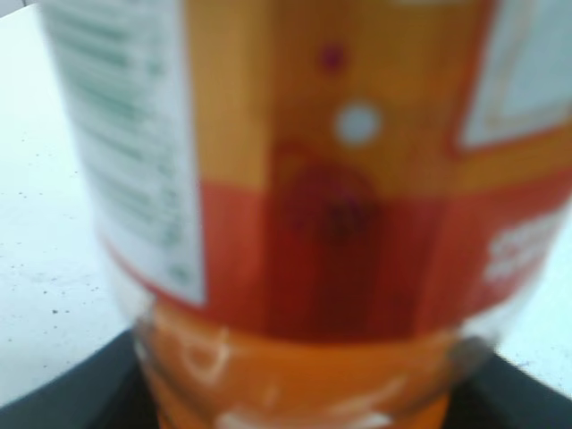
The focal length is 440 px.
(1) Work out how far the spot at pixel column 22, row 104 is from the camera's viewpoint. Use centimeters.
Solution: 26.9 centimeters
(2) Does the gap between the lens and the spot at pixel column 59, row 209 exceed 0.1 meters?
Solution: yes
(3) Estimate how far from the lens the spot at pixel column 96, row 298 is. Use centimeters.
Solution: 15.8 centimeters
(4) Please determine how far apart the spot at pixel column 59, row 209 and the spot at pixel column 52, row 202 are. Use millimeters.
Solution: 7 millimeters
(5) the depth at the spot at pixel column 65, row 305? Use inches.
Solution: 6.1 inches
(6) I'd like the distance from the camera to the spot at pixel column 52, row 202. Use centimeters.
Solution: 20.1 centimeters
